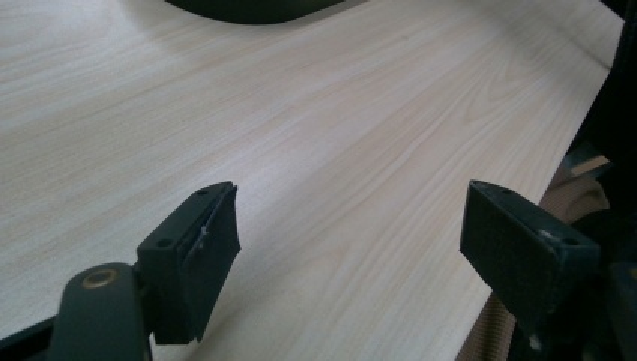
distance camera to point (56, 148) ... 134 millimetres.
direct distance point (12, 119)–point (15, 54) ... 35 millimetres.
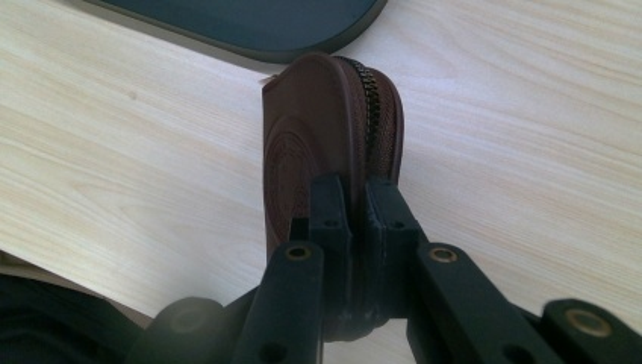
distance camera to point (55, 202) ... 247 millimetres.
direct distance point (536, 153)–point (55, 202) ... 342 millimetres.
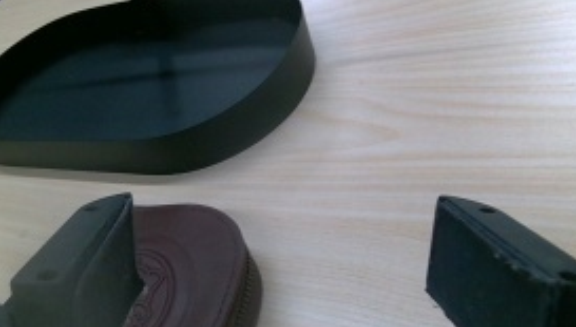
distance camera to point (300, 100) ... 268 millimetres.
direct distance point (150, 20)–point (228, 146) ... 183 millimetres.
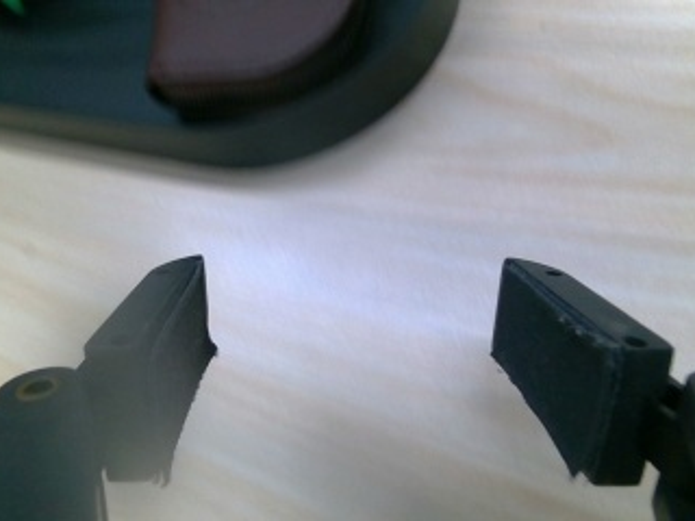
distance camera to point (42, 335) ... 176 millimetres.
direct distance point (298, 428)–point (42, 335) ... 112 millimetres.
